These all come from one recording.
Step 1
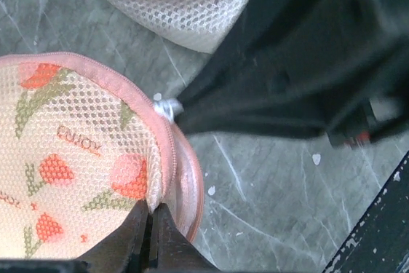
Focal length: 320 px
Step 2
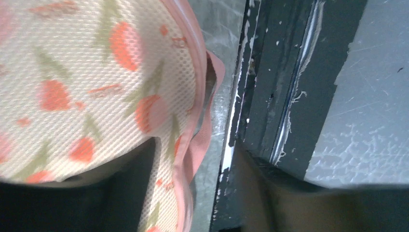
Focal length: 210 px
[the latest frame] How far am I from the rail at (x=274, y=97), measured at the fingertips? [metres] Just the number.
0.105
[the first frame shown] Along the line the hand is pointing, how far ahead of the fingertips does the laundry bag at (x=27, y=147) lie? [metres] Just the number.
0.026
